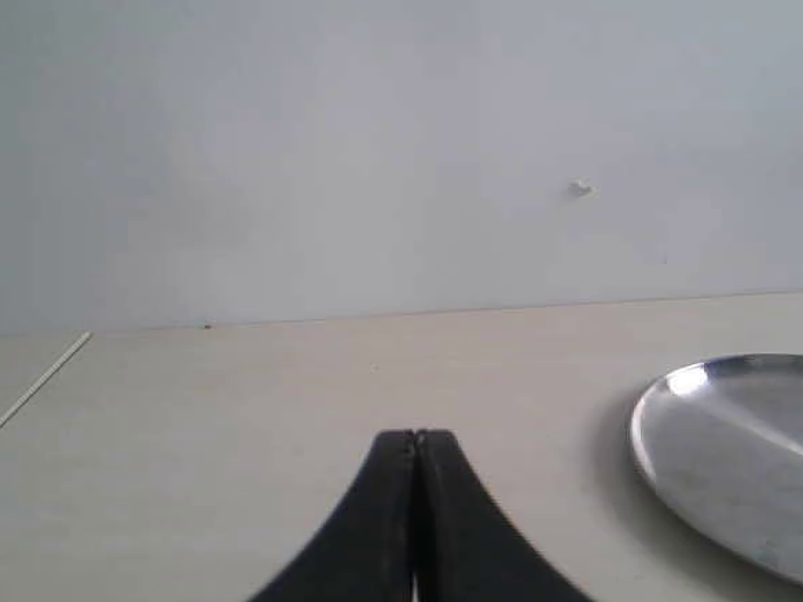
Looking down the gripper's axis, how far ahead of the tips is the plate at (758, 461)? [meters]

Roughly 0.283 m

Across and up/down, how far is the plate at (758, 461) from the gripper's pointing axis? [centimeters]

22.7 cm to the right; 18.6 cm down

